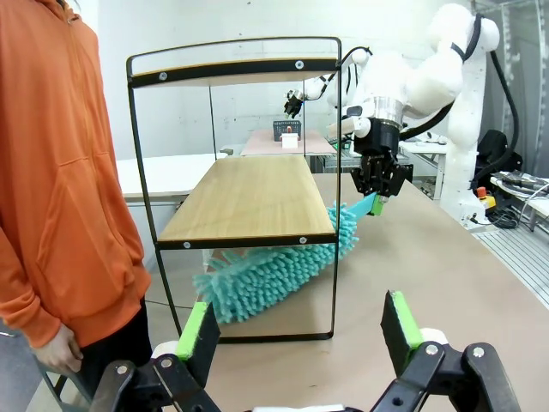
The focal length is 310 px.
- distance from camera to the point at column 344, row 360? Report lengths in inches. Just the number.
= 14
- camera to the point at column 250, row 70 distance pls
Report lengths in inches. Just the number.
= 10
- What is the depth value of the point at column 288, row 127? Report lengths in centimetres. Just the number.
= 208
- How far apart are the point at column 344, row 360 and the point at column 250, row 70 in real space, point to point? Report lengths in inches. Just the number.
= 14
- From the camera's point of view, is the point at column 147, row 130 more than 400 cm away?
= No
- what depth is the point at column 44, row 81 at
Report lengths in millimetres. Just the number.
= 314
